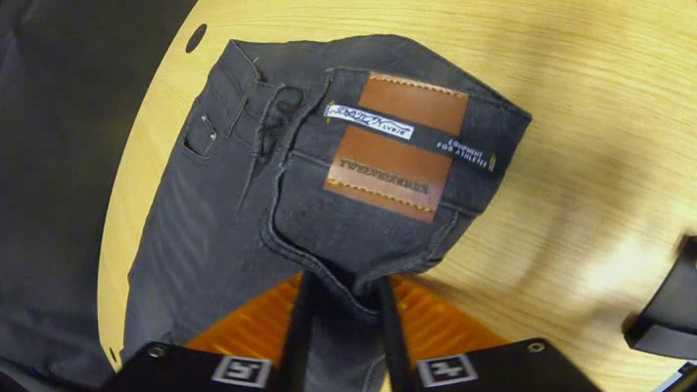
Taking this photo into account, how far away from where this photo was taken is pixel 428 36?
0.149 metres

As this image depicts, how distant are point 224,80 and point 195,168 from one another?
99 mm

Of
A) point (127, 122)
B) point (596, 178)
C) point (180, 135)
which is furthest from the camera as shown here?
point (127, 122)

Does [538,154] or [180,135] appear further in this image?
[180,135]

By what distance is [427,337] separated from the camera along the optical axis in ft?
0.302

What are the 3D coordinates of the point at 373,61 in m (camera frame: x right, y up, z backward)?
(0.015, 0.086, -0.160)

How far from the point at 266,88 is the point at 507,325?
0.228 meters

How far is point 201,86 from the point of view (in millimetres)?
314

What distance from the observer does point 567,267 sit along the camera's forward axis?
0.335 feet

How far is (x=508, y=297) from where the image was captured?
0.115 meters

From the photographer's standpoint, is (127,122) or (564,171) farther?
(127,122)

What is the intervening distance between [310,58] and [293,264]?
153mm

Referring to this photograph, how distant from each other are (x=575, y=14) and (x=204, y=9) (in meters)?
0.532

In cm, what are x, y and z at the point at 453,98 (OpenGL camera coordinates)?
(4.8, 4.9, -12.9)

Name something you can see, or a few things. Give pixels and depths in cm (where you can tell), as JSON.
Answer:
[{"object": "wall", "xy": [34, 102]}, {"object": "jeans", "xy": [220, 207], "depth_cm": 22.7}, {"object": "pocket rivet", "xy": [212, 136], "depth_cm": 25.6}]

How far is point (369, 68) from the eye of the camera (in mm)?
158

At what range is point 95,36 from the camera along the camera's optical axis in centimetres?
32.3

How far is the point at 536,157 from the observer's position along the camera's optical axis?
0.377ft
